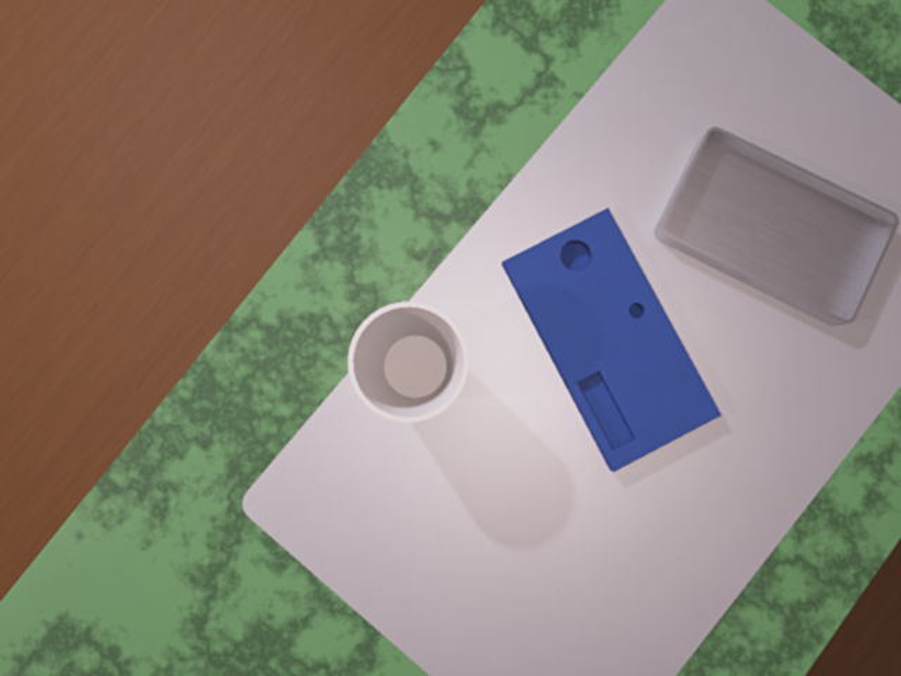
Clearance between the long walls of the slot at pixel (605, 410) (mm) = 19
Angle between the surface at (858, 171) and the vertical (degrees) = 90
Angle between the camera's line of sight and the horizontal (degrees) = 85
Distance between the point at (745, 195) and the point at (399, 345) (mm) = 294
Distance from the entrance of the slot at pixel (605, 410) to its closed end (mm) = 7
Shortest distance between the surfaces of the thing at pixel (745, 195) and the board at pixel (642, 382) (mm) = 25
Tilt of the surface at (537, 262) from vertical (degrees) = 90
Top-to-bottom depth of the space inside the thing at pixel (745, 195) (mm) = 14
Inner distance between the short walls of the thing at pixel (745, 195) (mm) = 154
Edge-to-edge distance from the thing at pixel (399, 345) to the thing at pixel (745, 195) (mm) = 182
